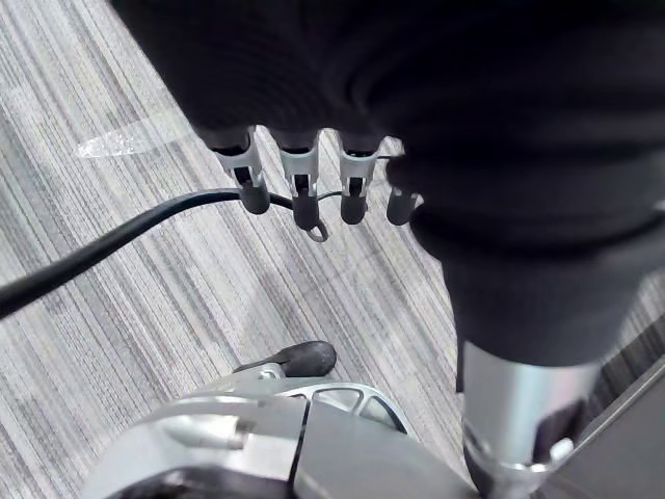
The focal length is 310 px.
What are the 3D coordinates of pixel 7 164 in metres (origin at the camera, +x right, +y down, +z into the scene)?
(-0.562, -0.159, 0.520)

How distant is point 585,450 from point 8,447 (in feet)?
2.864

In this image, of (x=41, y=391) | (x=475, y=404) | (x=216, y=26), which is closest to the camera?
(x=216, y=26)

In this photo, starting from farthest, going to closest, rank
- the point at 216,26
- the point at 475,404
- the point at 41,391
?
the point at 41,391 > the point at 475,404 > the point at 216,26

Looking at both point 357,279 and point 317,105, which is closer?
point 317,105

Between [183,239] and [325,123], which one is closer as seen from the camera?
[325,123]

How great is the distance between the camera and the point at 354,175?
165mm

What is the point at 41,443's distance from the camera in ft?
1.675

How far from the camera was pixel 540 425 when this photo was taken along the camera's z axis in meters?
0.078

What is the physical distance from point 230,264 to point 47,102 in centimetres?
41.5

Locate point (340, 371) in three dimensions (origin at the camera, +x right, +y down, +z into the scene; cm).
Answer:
(-0.3, 21.5, 59.9)

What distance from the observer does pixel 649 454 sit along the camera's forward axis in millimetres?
354

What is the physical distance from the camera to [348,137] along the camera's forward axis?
128 mm

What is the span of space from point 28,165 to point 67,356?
1.076 ft

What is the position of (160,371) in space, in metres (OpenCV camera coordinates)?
(-0.316, 0.196, 0.549)

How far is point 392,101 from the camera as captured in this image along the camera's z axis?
0.202 ft

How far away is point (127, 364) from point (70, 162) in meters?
0.361

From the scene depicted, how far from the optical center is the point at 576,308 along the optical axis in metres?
0.061

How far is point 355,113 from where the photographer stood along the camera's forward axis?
7.8 centimetres

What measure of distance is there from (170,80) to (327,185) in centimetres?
54.2

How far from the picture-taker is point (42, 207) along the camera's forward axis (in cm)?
52.7

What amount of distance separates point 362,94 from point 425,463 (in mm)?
127

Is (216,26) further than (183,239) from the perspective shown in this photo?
No
